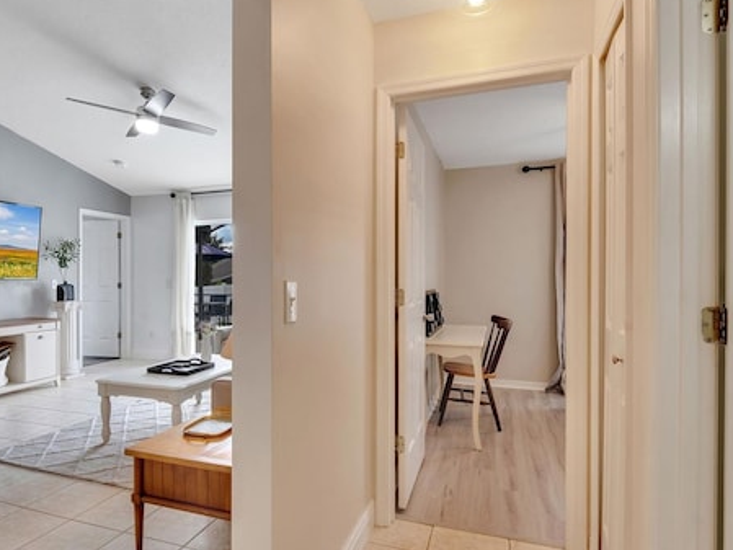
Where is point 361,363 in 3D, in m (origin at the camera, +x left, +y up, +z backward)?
(0.03, -0.40, -2.05)

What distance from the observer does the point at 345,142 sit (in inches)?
71.5

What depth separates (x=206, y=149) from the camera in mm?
4954

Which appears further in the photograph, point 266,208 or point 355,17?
point 355,17

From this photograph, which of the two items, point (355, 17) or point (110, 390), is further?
point (110, 390)

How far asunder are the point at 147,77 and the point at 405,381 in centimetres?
322

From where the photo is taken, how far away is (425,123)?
3667mm

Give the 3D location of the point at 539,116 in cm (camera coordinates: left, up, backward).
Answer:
(-132, 123, -364)

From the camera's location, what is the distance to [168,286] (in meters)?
6.27

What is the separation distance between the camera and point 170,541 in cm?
203

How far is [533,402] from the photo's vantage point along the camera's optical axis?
4.54 metres

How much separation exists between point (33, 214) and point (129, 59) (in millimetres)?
2653

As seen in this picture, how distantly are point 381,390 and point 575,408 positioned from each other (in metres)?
0.84

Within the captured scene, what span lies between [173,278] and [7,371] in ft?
7.41

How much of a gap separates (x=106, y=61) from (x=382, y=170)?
2749 mm

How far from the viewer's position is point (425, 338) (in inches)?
124

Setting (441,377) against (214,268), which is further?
(214,268)

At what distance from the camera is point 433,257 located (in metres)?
4.26

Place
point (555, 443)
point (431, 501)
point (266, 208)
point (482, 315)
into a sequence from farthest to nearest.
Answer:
point (482, 315) > point (555, 443) > point (431, 501) > point (266, 208)

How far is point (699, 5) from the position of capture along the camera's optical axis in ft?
3.85

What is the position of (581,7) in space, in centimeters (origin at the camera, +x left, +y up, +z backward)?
(-89, 113, -199)

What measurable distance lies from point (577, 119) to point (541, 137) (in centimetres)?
234

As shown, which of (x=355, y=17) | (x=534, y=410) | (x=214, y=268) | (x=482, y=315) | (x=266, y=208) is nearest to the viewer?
(x=266, y=208)
